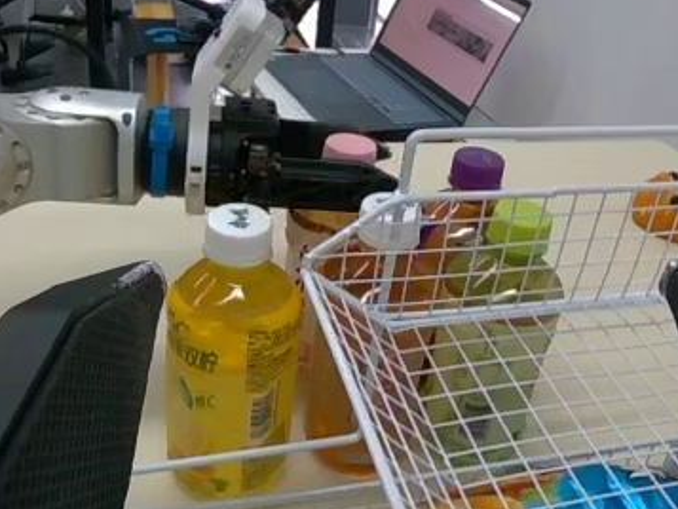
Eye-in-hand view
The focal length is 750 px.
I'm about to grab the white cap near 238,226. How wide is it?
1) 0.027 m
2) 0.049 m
1
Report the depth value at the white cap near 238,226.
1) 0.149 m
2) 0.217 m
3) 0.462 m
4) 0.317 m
4
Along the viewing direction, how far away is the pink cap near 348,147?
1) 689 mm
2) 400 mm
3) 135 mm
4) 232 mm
2
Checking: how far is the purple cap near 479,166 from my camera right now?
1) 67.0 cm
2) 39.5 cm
2
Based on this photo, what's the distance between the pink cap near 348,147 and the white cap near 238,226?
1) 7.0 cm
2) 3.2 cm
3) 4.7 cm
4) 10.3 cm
4
